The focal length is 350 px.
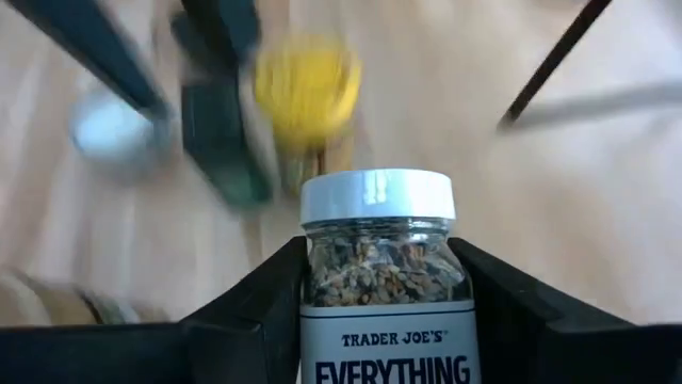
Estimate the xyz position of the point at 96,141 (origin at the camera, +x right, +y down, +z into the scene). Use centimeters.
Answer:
(-17.1, -3.5, 23.2)

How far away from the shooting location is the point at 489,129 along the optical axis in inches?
11.27

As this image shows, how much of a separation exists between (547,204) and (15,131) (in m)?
0.419

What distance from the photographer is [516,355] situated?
66mm

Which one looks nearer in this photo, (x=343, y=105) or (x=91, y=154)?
(x=343, y=105)

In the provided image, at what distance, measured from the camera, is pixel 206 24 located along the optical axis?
0.297 m

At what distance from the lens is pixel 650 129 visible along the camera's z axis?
0.956ft

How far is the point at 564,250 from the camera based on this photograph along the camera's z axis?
24.4 cm

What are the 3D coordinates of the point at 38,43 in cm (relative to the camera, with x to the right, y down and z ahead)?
(-28.3, -13.7, 31.3)

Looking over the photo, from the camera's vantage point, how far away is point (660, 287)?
0.235 m

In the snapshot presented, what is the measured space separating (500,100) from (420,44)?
9.2 centimetres

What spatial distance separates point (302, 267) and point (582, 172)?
0.274 m

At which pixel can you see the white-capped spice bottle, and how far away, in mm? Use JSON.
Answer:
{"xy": [385, 266], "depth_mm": 83}

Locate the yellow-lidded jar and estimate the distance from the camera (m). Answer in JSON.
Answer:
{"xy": [307, 86], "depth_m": 0.160}

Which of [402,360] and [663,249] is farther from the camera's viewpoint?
[663,249]

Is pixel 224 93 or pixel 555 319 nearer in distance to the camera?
pixel 555 319

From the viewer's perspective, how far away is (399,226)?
85 mm

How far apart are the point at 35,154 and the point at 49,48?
0.116m

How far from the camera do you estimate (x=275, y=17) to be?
1.099 ft
